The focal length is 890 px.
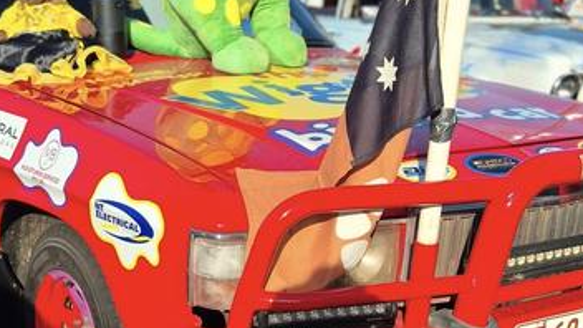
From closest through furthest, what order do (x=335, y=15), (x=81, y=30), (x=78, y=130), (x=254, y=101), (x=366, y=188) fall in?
(x=366, y=188), (x=78, y=130), (x=254, y=101), (x=81, y=30), (x=335, y=15)

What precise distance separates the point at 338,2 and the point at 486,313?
7.00 m

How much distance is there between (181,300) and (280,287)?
264 mm

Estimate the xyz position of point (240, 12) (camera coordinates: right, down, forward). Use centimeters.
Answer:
(-23, -69, 405)

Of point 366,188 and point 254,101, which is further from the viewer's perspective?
point 254,101

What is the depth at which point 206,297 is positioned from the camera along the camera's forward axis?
7.68 feet

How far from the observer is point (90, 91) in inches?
126

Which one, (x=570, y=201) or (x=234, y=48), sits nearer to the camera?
(x=570, y=201)

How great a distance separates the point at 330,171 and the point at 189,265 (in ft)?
1.53

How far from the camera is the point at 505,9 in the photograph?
28.9 feet

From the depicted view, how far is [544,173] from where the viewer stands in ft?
8.06

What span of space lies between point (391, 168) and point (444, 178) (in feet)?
0.49

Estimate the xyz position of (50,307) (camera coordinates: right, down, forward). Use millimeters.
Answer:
(-800, 476, 2916)

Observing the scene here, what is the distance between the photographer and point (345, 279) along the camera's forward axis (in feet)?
8.16

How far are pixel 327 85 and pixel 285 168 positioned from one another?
115 cm

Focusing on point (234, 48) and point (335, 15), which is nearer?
point (234, 48)

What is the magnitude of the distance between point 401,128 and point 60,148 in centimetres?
107

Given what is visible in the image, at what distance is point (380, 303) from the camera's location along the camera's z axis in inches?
96.8

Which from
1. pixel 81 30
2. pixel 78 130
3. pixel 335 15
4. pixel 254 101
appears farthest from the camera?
pixel 335 15

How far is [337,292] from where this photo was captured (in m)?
2.33

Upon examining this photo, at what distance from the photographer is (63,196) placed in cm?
266

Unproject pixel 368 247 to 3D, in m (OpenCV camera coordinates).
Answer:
(0.22, 0.24, 2.52)

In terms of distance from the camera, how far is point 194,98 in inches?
126
